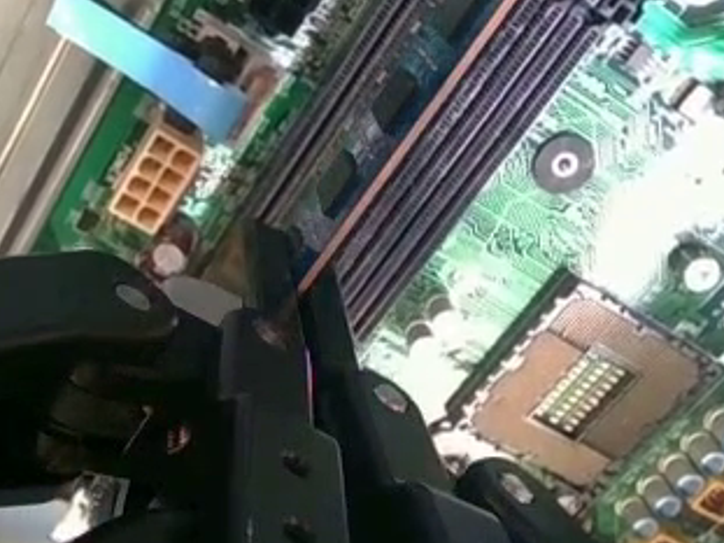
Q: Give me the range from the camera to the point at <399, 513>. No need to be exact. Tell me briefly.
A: Roughly 4 inches.
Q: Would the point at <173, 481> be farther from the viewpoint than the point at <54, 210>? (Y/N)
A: N
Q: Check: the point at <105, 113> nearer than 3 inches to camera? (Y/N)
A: N
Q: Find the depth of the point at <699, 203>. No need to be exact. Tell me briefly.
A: It's 8 inches away.
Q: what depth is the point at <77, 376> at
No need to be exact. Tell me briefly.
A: That's 4 inches.
